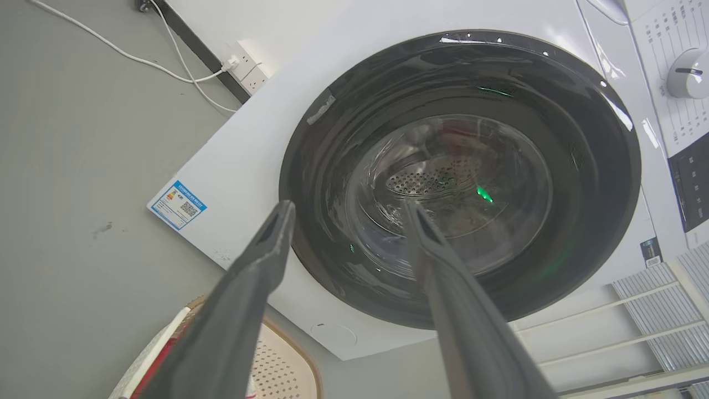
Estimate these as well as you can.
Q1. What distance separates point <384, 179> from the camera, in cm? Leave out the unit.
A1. 46.3

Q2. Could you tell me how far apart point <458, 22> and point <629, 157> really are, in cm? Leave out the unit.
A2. 25.5

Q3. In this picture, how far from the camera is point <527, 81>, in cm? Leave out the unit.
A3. 29.6

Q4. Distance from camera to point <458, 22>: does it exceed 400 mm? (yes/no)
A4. No

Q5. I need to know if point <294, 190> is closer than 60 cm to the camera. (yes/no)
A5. Yes

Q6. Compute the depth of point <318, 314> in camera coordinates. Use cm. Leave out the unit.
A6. 62.5

